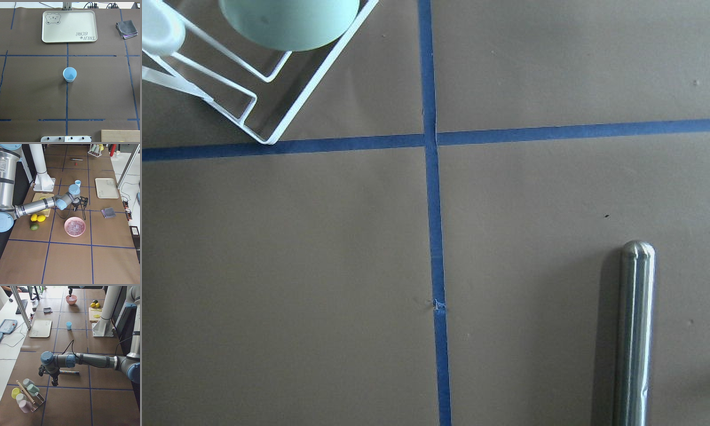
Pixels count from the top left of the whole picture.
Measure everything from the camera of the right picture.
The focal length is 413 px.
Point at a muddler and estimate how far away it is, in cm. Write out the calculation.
Position in the image: (626, 338)
Edge pixels: (619, 332), (652, 334)
Span in the image = √((652 − 619)² + (334 − 332)²) = 33 px
Actual span ≈ 2.6 cm
Distance from the camera = focal length × actual span ÷ span in the image = 413 × 2.6 ÷ 33 = 32.5 cm
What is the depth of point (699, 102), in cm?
31.7
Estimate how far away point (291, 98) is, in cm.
31.4
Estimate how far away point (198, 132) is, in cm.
31.7
